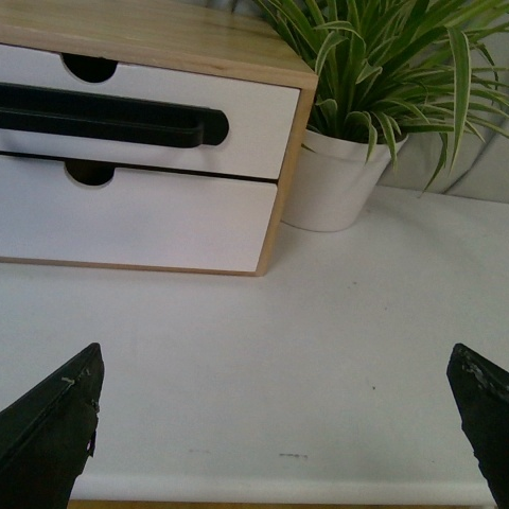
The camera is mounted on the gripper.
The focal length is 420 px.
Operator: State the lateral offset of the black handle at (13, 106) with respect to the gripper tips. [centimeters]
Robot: 16.4 to the left
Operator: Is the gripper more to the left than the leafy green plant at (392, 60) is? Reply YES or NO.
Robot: YES
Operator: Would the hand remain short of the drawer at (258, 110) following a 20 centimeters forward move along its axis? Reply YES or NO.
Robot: YES
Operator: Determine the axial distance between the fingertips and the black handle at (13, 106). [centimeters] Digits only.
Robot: 23.3
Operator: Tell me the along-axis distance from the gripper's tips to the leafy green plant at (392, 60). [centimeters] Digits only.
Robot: 39.4
